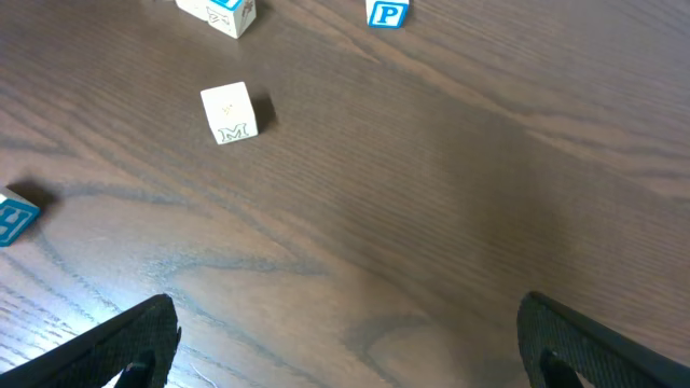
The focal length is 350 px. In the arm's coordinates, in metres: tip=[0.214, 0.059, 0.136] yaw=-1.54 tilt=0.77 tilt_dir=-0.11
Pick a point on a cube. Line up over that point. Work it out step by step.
Cube: at (223, 15)
Going straight down, the gripper lands at: (311, 317)
Offset right in the image ≈ -0.078 m
Offset up in the image ≈ 0.219 m
Image right, in the arm's axes = (cos(yaw), sin(yaw)) = (cos(-1.54), sin(-1.54)) = (0.031, -1.000)
Image up, in the arm's axes = (-sin(yaw), cos(yaw)) = (1.000, 0.031)
Move = offset right * image right + offset up * image up = -0.078 * (0.031, -1.000) + 0.219 * (1.000, 0.031) = (0.217, 0.085) m
Goal = tip + move = (0.214, 0.059) + (0.217, 0.085) = (0.431, 0.144) m
Length of the move = sqrt(0.217^2 + 0.085^2) = 0.233 m
Lined up to begin with (within 0.02 m)? 0.233 >= 0.02, so no
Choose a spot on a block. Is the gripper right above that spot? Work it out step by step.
Block: at (226, 100)
Going straight down, the gripper lands at: (311, 317)
Offset right in the image ≈ -0.066 m
Offset up in the image ≈ 0.139 m
Image right, in the arm's axes = (cos(yaw), sin(yaw)) = (cos(-1.54), sin(-1.54)) = (0.031, -1.000)
Image up, in the arm's axes = (-sin(yaw), cos(yaw)) = (1.000, 0.031)
Move = offset right * image right + offset up * image up = -0.066 * (0.031, -1.000) + 0.139 * (1.000, 0.031) = (0.137, 0.070) m
Goal = tip + move = (0.214, 0.059) + (0.137, 0.070) = (0.351, 0.129) m
Length of the move = sqrt(0.137^2 + 0.070^2) = 0.154 m
Lined up (within 0.02 m)? 0.154 >= 0.02, so no
